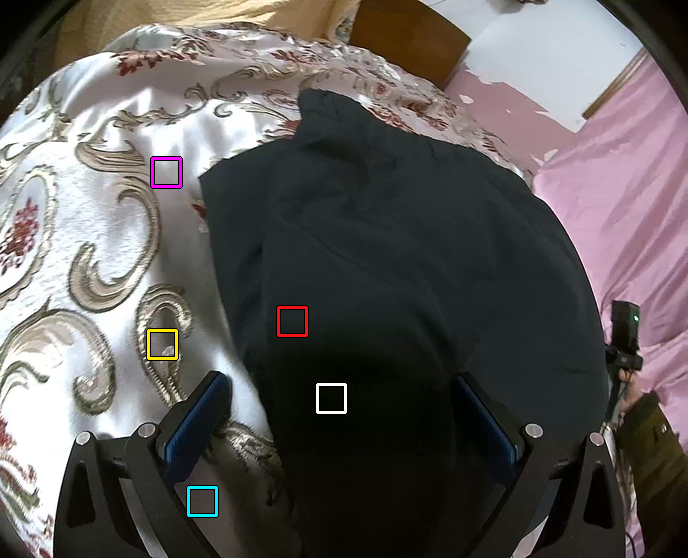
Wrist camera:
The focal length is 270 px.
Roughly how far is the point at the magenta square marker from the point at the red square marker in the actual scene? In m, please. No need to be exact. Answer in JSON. {"answer_m": 0.13}
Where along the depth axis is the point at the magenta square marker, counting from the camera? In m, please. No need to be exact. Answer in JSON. {"answer_m": 0.12}
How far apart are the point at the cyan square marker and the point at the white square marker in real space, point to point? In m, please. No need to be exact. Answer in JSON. {"answer_m": 0.06}
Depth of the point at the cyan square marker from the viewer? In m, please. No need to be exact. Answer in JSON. {"answer_m": 0.06}
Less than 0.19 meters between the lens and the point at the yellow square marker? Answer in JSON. {"answer": true}
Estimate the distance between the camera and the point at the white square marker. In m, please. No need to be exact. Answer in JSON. {"answer_m": 0.08}
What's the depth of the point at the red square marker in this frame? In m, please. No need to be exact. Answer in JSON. {"answer_m": 0.09}
